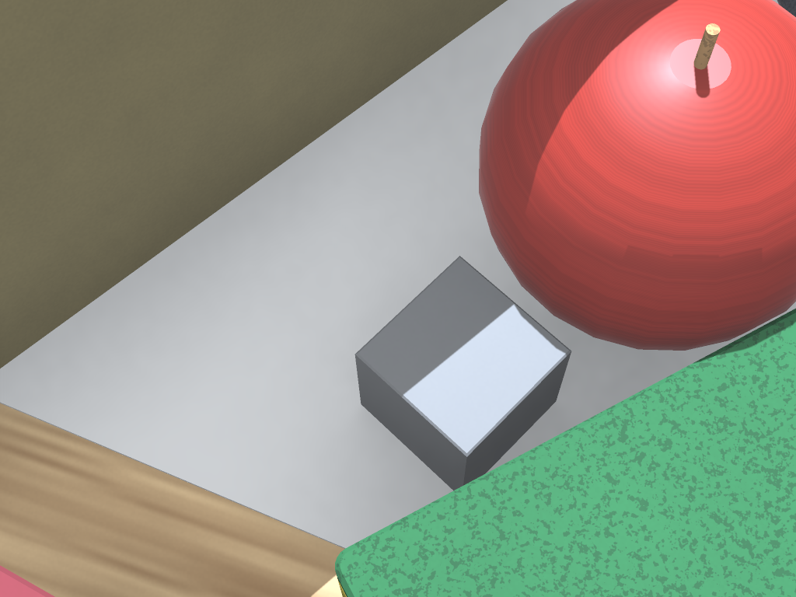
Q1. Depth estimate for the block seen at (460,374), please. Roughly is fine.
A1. 9 in

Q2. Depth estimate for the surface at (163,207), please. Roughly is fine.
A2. 11 in

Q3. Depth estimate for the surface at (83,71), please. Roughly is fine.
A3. 9 in

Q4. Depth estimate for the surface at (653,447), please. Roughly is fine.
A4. 9 in

